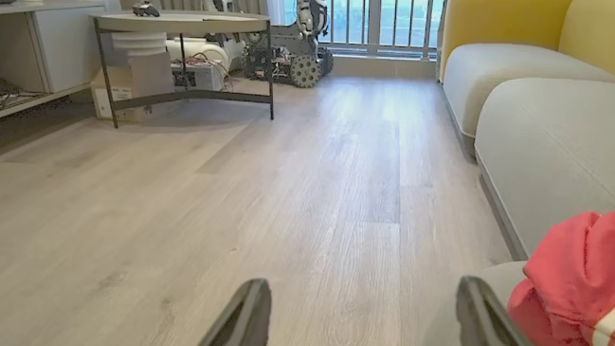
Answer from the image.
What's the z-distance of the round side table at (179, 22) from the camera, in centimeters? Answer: That's 218 cm.
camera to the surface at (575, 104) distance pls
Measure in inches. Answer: Estimated at 44 in.
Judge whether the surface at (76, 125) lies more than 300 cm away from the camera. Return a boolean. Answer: False
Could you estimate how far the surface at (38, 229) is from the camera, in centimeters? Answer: The depth is 135 cm.
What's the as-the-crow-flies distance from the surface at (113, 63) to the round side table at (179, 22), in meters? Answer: Close to 0.37 m.
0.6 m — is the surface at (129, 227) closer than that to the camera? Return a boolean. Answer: False
